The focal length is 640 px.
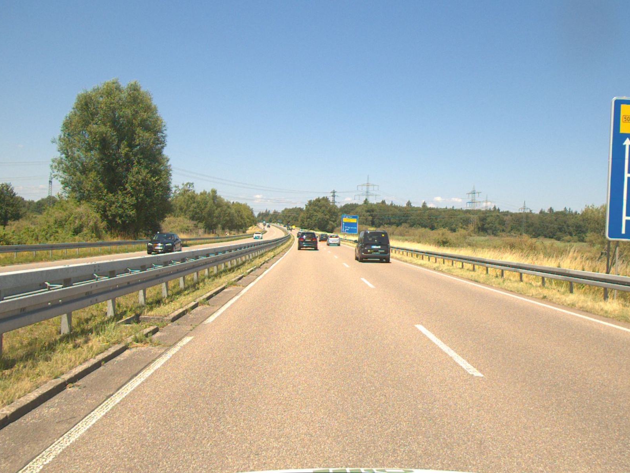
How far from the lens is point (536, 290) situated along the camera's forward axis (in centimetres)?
1755

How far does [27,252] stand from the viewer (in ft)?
113

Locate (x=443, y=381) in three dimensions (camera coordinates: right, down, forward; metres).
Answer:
(1.35, 1.45, 6.65)

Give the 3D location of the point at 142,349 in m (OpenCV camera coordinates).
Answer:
(-2.22, 1.39, 8.29)

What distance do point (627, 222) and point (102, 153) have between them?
5009 cm

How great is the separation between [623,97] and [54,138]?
52194 millimetres

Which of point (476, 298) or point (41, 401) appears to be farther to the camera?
point (476, 298)

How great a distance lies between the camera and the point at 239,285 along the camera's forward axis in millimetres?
18535

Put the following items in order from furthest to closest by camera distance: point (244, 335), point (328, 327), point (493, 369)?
1. point (328, 327)
2. point (244, 335)
3. point (493, 369)

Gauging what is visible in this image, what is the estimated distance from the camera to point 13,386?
19.0 feet

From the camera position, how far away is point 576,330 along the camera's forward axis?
1060 centimetres

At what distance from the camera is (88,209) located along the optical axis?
52.5m

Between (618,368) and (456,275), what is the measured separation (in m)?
17.9

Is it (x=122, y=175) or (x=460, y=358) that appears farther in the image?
(x=122, y=175)

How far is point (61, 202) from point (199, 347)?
49.5 meters

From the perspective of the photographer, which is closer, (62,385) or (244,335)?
(62,385)

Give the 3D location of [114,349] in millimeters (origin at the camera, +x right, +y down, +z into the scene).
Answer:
(-2434, 1301, 7784)

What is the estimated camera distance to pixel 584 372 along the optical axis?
7227 millimetres

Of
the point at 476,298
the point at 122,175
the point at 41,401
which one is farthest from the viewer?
the point at 122,175

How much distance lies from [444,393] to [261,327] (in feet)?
15.6

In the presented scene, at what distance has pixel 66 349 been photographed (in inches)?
298

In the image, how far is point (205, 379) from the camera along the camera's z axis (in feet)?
21.5

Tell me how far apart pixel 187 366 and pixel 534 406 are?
3.77 m
